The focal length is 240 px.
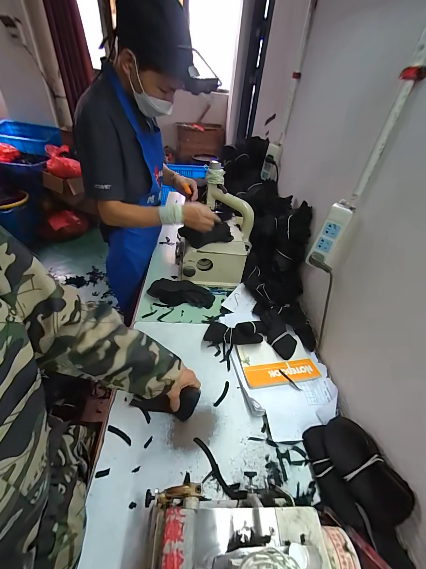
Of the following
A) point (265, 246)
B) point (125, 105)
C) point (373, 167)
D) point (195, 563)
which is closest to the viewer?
point (195, 563)

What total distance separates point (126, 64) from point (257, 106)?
81.2 cm

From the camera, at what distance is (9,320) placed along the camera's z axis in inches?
8.95

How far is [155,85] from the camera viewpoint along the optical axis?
64.0 centimetres

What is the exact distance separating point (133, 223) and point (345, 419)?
0.78m

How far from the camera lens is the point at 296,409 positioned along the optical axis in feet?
1.83

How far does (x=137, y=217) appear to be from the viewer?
2.462 feet

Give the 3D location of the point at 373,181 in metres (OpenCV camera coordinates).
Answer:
(0.350, -0.224, 0.513)

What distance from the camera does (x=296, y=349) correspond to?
0.68 m

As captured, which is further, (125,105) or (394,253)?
(125,105)

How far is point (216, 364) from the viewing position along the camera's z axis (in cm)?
64.5

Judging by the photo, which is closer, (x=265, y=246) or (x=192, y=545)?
(x=192, y=545)

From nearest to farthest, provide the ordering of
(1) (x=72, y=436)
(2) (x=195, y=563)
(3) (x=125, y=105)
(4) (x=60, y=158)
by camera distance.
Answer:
(2) (x=195, y=563), (1) (x=72, y=436), (3) (x=125, y=105), (4) (x=60, y=158)

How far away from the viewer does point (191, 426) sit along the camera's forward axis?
1.711ft

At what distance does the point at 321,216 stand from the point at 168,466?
76.5 cm

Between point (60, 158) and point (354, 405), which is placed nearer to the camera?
point (354, 405)

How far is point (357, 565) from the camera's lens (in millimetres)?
298

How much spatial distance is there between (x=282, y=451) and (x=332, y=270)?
1.457ft

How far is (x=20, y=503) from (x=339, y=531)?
400mm

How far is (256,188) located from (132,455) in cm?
109.6

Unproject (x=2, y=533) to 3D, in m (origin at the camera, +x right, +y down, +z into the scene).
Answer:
(-0.206, 0.244, 0.231)

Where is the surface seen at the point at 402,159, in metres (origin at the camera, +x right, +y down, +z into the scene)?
(0.383, -0.253, 0.478)

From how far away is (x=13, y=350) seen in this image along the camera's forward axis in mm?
228
